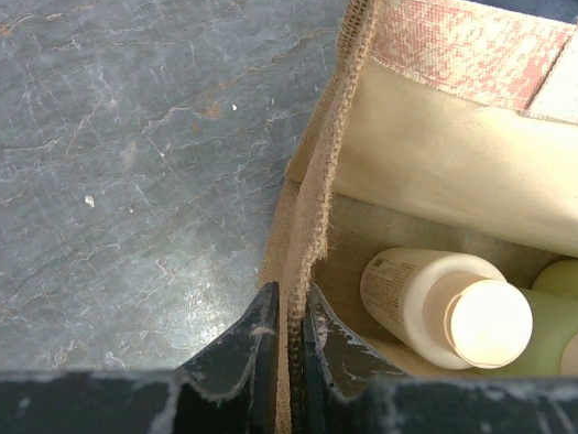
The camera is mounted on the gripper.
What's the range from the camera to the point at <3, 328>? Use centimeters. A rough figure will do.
35 cm
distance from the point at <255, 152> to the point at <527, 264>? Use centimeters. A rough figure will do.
26 cm
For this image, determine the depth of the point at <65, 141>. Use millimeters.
362 mm
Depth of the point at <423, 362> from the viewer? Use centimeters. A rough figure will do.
27 cm
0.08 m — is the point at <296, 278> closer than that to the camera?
no
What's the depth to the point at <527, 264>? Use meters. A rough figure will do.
0.37 m
